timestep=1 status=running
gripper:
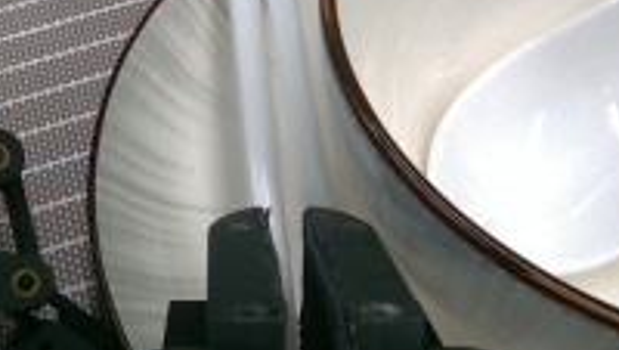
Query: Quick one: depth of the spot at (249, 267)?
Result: 8.4 cm
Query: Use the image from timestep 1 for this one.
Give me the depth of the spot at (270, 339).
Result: 7.3 cm
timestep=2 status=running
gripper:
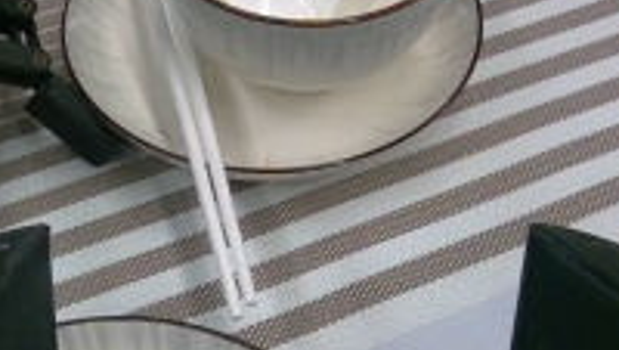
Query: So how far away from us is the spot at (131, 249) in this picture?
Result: 25.7 cm
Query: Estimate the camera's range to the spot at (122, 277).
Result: 25.0 cm
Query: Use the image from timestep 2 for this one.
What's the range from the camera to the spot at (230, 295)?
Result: 20.6 cm
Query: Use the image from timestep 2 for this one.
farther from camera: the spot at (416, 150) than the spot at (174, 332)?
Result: yes
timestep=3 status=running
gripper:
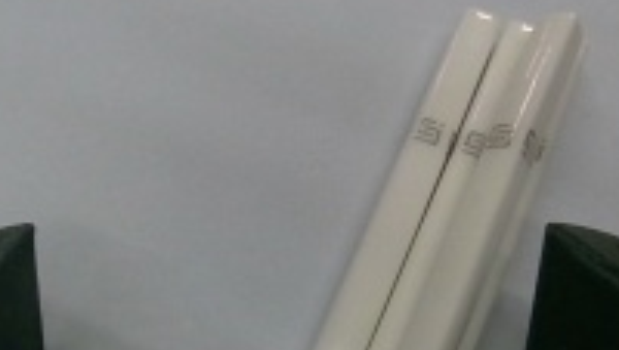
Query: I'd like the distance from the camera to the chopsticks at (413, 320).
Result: 9.9 cm
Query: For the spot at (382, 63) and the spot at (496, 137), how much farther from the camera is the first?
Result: 2.2 cm
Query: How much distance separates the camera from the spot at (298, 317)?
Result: 10.7 cm
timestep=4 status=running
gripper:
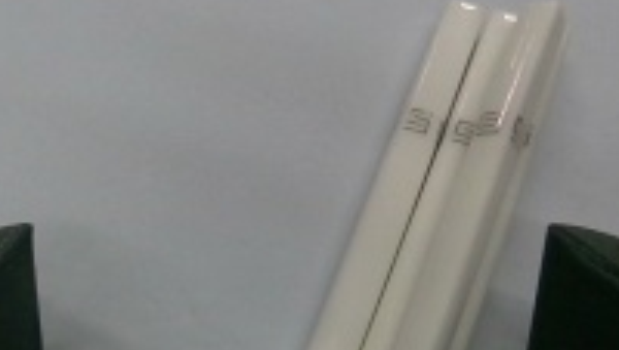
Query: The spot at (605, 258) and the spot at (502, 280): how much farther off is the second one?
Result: 3.2 cm
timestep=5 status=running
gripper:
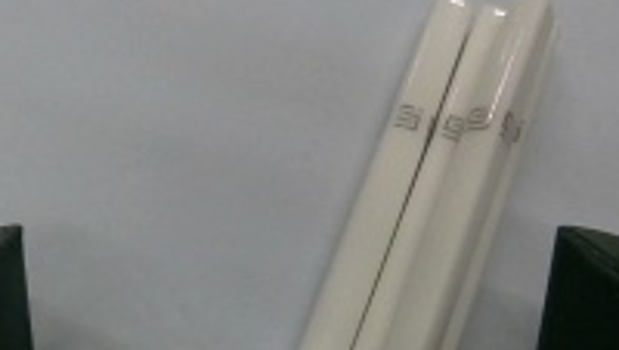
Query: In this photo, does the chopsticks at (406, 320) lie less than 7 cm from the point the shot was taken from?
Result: no
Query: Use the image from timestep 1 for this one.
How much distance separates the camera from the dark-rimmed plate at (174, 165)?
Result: 15.5 cm
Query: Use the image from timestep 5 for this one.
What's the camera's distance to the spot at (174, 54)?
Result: 13.1 cm
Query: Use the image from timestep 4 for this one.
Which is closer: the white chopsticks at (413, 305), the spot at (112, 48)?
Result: the white chopsticks at (413, 305)
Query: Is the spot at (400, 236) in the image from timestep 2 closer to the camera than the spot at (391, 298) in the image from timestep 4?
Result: no
